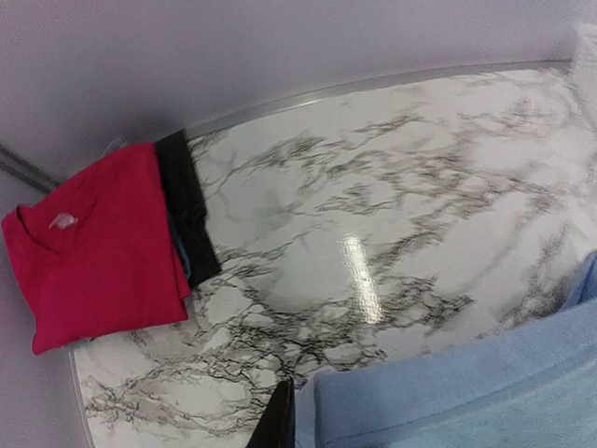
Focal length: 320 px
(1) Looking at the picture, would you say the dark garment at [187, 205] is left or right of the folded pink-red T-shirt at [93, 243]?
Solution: right
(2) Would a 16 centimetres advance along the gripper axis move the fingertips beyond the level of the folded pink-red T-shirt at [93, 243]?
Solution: no
